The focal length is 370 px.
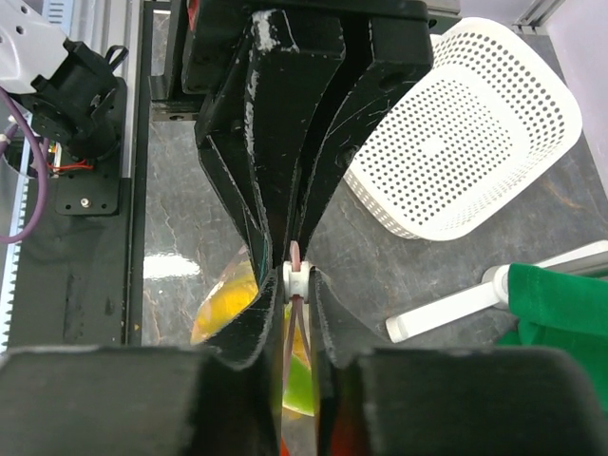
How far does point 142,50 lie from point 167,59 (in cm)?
48.6

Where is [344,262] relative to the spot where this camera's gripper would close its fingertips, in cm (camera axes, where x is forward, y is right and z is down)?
(33.7, 5.7, 2.3)

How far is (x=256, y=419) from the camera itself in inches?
2.18

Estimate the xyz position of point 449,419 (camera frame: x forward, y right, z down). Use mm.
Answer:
(30, 12, 16)

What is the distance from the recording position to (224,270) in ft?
1.42

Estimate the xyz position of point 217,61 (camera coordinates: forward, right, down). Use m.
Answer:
(0.104, -0.024, -0.047)

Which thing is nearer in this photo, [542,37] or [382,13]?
[382,13]

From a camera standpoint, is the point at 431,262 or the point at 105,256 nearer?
the point at 105,256

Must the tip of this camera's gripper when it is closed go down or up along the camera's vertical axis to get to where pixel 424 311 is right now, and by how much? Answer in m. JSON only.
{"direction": "down", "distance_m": 0.082}

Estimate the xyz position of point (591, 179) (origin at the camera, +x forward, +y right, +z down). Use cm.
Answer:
(59.8, 47.0, -8.1)

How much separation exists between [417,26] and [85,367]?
0.342ft

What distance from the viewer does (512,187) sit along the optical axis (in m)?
0.46

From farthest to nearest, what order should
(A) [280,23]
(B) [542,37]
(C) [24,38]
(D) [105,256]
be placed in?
(B) [542,37]
(D) [105,256]
(C) [24,38]
(A) [280,23]

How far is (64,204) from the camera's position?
439 millimetres

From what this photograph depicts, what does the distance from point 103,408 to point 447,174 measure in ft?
1.89

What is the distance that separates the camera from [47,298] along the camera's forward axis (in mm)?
412

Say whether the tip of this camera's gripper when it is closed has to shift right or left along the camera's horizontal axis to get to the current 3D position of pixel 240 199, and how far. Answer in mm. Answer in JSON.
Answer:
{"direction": "left", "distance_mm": 24}

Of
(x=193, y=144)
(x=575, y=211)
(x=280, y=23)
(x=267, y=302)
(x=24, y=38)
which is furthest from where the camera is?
(x=575, y=211)

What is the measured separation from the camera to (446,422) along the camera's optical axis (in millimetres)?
30

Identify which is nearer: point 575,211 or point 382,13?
point 382,13

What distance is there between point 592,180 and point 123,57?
71.6 centimetres

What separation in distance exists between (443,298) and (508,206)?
0.20 metres

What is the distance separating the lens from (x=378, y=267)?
0.49 m

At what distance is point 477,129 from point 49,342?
64.3cm

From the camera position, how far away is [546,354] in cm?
3.4

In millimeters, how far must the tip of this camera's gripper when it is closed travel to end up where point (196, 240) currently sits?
339

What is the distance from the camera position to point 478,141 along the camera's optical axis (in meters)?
0.57
